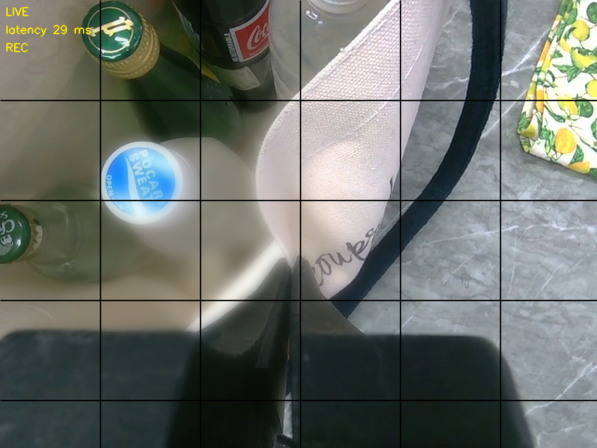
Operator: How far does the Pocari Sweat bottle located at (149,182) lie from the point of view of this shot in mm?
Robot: 129 mm
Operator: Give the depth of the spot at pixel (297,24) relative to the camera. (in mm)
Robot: 164 mm
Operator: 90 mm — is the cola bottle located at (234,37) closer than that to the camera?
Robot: no
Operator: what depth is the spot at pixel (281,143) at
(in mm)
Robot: 125 mm
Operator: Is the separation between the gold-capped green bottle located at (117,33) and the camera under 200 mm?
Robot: yes
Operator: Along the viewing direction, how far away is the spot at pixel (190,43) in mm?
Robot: 227 mm
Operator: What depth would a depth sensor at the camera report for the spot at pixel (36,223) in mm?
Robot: 170 mm
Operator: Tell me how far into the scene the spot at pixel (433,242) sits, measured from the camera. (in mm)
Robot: 341 mm
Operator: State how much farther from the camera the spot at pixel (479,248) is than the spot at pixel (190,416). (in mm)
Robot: 308 mm
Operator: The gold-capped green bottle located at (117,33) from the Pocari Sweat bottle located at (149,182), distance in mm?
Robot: 70 mm
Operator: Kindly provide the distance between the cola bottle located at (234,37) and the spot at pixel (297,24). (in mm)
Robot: 52 mm
